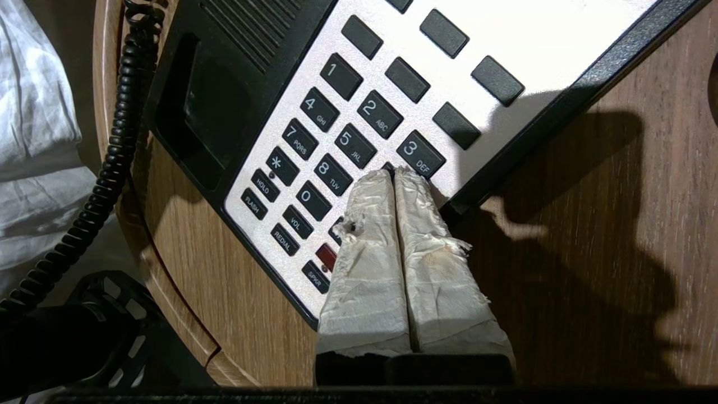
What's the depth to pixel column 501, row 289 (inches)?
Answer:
Depth: 6.6 inches.
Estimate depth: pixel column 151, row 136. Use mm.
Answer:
It's about 245 millimeters away.
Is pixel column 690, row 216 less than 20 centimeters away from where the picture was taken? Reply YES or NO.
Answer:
YES
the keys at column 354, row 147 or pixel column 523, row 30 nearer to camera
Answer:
Pixel column 523, row 30 is nearer.
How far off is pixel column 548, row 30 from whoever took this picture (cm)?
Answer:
Around 10.0 centimeters.
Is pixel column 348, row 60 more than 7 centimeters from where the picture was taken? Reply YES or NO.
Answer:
YES
